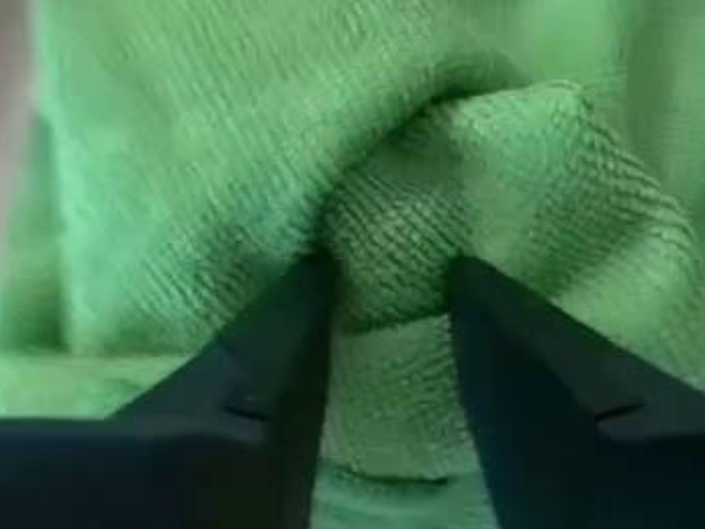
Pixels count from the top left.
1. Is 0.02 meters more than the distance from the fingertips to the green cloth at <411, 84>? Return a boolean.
false
